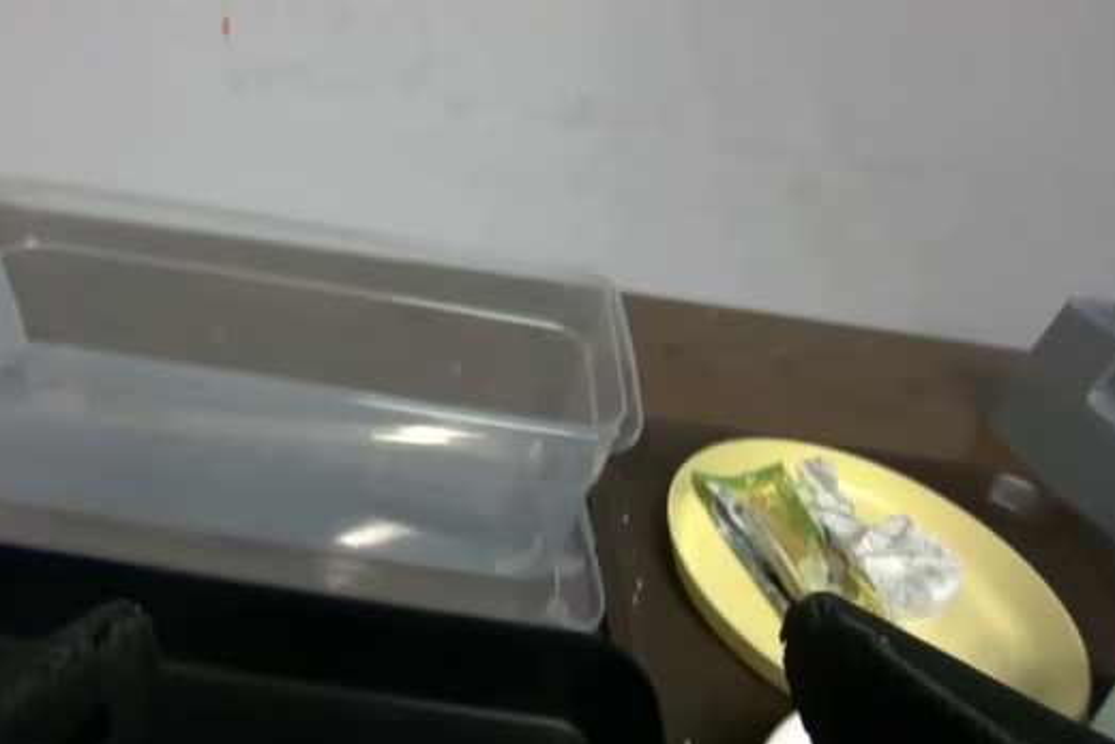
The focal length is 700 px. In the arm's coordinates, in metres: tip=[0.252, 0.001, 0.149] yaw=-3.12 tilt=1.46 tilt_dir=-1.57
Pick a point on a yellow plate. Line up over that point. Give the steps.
Yellow plate: at (1006, 629)
Spot straight below the gripper: below the picture
Error right in the picture ≈ 0.284 m
Error up in the picture ≈ 0.151 m
Picture right, in the arm's axes = (cos(yaw), sin(yaw)) = (cos(-3.12), sin(-3.12)) = (-1.000, -0.022)
Picture up, in the arm's axes = (-sin(yaw), cos(yaw)) = (0.022, -1.000)
Move = error right × picture right + error up × picture up = 0.284 × (-1.000, -0.022) + 0.151 × (0.022, -1.000) = (-0.281, -0.157) m
New position = tip + move = (0.252, 0.001) + (-0.281, -0.157) = (-0.029, -0.156) m
Distance to move = √((-0.281)² + (-0.157)²) = 0.322 m
Lined up already (within 0.02 m)? 0.322 ≥ 0.02, so no
